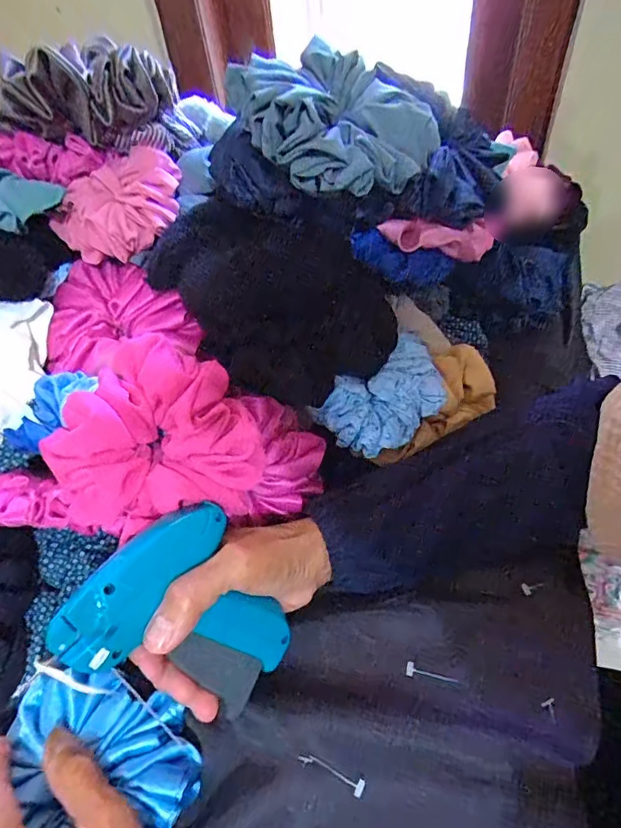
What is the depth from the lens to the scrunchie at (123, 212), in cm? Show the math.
Opposite edges: (63, 242), (179, 169)
Actual span across the line of sight ≈ 10.3 cm
Apparent span = √((179 - 63)² + (242 - 169)²) = 137 px
Focal length ≈ 490 px
Depth = focal length · actual span / apparent span = 490 · 10.3 / 137 = 36.8 cm
